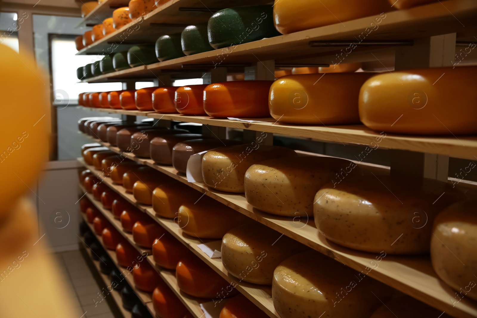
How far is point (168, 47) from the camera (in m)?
2.098
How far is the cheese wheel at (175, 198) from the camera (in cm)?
220.9
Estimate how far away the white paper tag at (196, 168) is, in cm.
183.3
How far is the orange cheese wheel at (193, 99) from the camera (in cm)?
191.6
